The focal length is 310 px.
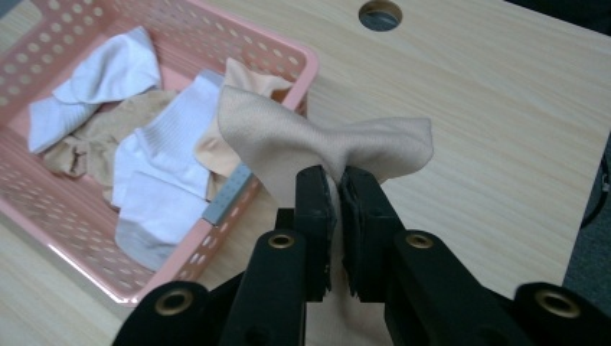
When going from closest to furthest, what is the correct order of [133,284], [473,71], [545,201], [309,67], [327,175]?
[327,175]
[133,284]
[309,67]
[545,201]
[473,71]

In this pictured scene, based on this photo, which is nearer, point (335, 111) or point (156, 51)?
point (335, 111)

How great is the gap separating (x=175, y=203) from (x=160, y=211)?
0.013 metres

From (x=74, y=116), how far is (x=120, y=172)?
8.6 cm

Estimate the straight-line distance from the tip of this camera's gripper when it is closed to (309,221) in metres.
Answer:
0.036

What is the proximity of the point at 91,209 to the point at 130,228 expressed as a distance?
55 mm

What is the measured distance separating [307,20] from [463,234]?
275mm

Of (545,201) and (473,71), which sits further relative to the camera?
(473,71)

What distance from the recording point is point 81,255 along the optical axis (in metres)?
0.193

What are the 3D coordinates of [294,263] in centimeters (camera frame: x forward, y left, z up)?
(6.4, 0.2, -1.9)

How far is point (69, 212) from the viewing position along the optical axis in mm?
261

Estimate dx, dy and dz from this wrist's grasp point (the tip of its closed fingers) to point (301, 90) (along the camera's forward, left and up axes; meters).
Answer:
(0.110, 0.011, 0.065)

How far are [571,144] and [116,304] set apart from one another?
0.424 m

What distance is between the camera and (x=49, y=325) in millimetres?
253

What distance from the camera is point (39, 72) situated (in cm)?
32.4

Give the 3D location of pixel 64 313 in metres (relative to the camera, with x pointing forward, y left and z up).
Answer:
(0.256, 0.198, -0.116)

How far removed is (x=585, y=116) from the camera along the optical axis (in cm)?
29.5

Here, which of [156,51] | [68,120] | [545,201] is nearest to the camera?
[545,201]

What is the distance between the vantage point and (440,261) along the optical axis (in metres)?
0.064

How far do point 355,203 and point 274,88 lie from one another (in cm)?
17.1

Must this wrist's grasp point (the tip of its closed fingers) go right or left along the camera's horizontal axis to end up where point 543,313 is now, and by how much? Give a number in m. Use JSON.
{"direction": "right", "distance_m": 0.033}

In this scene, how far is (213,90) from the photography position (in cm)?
31.1

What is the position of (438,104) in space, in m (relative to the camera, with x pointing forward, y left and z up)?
(0.308, -0.132, 0.067)

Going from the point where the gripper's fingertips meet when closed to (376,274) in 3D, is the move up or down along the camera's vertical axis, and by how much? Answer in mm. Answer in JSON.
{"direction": "down", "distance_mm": 19}

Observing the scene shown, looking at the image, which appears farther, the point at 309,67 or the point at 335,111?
the point at 335,111

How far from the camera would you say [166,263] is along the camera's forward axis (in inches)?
7.25

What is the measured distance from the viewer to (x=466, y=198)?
274 millimetres
